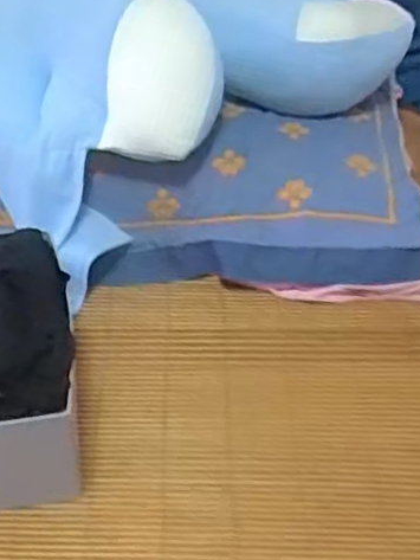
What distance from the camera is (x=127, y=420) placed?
670 mm

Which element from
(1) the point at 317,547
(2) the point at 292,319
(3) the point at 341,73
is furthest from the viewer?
(3) the point at 341,73

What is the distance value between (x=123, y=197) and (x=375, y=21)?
345 mm

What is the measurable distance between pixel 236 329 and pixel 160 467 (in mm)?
180

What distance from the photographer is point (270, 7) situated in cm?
84.0

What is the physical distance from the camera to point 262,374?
71.5cm

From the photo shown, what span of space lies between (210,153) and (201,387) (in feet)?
0.878

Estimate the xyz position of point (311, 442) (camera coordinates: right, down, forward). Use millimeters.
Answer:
(89, 143, 660)

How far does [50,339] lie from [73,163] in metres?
0.271

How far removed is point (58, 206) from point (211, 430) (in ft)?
0.944

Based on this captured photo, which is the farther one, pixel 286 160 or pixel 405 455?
pixel 286 160

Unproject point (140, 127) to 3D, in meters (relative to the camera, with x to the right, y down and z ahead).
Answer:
(-0.071, -0.152, 0.768)

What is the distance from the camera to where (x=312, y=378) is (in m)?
0.708

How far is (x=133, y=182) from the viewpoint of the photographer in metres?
0.812

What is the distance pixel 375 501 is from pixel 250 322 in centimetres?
22.5

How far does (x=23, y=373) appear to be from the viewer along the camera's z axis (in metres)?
0.546

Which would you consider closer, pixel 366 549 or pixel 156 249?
pixel 366 549

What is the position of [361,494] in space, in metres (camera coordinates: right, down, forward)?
(0.126, 0.178, 0.623)

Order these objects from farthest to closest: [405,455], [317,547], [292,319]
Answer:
[292,319]
[405,455]
[317,547]

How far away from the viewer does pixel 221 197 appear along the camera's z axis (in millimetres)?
820

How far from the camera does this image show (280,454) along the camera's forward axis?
2.135 ft

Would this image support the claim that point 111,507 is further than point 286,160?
No

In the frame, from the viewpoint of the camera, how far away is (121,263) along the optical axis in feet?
2.634
